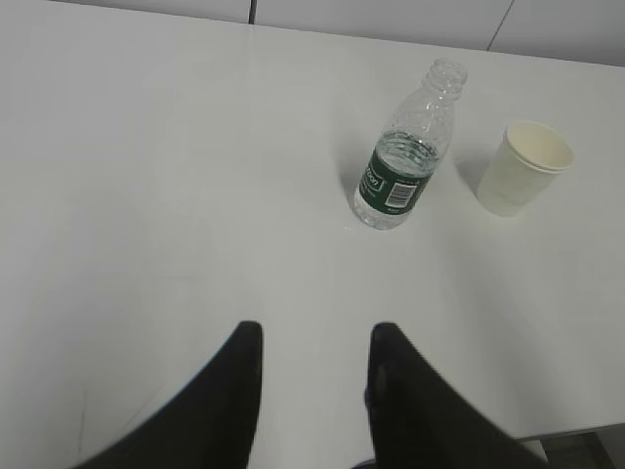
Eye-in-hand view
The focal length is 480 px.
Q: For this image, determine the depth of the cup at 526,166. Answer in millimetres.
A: 458mm.
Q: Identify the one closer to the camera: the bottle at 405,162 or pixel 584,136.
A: The bottle at 405,162.
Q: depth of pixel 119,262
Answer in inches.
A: 15.3in.
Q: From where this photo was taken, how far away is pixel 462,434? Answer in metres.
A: 0.074m.
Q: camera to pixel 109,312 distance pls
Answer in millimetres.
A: 360mm.
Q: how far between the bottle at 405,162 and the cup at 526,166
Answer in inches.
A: 5.4in.
